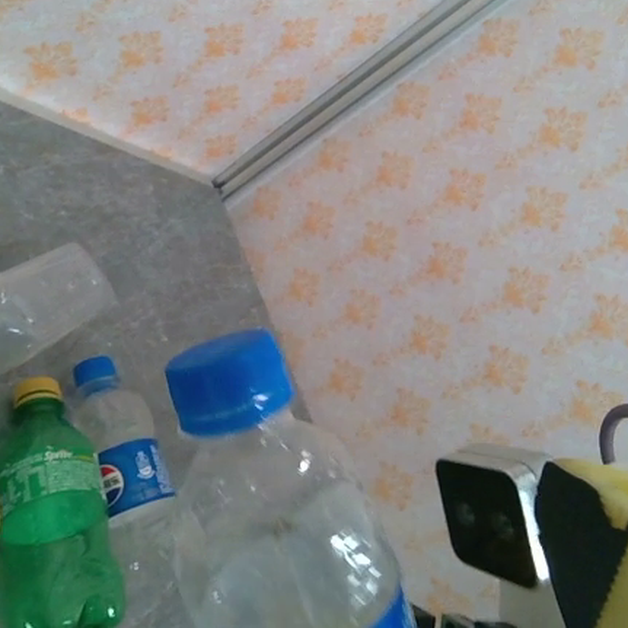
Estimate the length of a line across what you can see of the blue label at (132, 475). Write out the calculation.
True size ≈ 4.0 cm
Edge pixels: (121, 444), (142, 503)
Apparent size = √((142 - 121)² + (503 - 444)²) = 63 px
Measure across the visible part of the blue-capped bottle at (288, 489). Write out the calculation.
True size ≈ 4.4 cm
Edge pixels: (176, 521), (351, 472)
Apparent size = √((351 - 176)² + (521 - 472)²) = 182 px
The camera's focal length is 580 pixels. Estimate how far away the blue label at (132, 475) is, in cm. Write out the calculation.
Distance = focal length × true size / apparent size = 580 × 4.0 / 63 = 36.8 cm
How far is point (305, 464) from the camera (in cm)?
13.4
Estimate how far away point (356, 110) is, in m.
0.78
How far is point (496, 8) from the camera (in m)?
0.69
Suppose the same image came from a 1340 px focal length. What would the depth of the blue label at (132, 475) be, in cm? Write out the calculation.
Distance = focal length × true size / apparent size = 1340 × 4.0 / 63 = 85.1 cm
